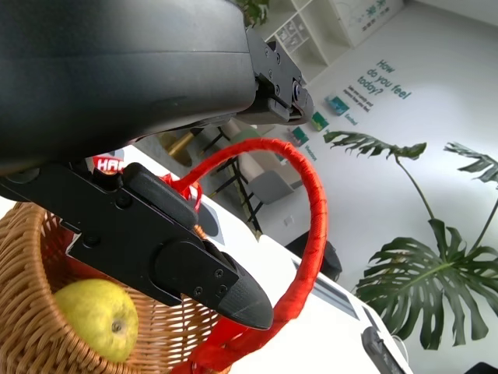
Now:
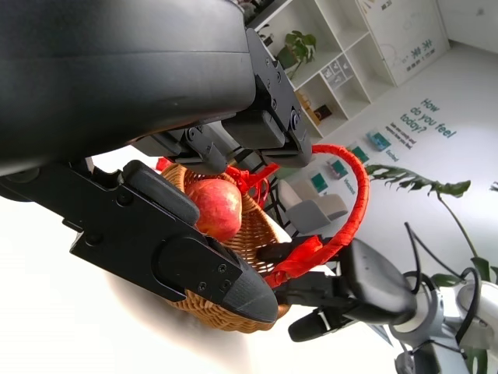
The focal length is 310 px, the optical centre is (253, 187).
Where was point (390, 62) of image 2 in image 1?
[345, 22]
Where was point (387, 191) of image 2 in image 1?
[348, 157]
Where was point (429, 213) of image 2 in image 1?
[387, 175]
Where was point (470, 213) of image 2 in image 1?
[426, 175]
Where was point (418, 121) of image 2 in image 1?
[374, 83]
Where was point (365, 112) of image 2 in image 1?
[322, 76]
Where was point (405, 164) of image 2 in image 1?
[364, 128]
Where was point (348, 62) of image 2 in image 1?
[303, 23]
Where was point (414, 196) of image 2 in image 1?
[373, 161]
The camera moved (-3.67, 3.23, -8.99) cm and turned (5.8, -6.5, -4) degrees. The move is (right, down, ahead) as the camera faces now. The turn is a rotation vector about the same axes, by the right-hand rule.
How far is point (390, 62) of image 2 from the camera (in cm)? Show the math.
Match in image 1: (345, 22)
Lens distortion: small
Corrected for the turn = (345, 22) rotated by (-5.8, 6.5, 4) degrees = (390, 62)
Parallax in x = 390 − 390 = 0 px, too small to triangulate
Estimated depth ≈ 360.5 cm
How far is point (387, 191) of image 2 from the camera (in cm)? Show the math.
Match in image 1: (348, 157)
Lens distortion: small
Corrected for the turn = (348, 157) rotated by (-5.8, 6.5, 4) degrees = (388, 196)
Parallax in y = 196 − 191 = 5 px, too small to triangulate
Estimated depth ≈ 305.7 cm
